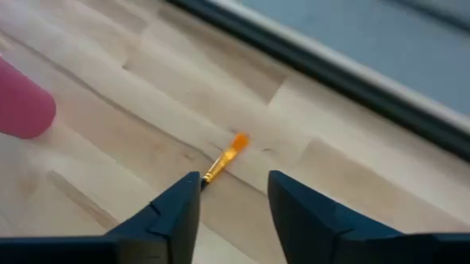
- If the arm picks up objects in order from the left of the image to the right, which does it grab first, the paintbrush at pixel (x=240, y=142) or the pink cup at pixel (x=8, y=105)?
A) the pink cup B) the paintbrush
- A
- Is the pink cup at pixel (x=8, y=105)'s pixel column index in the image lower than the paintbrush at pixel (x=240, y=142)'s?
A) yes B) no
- A
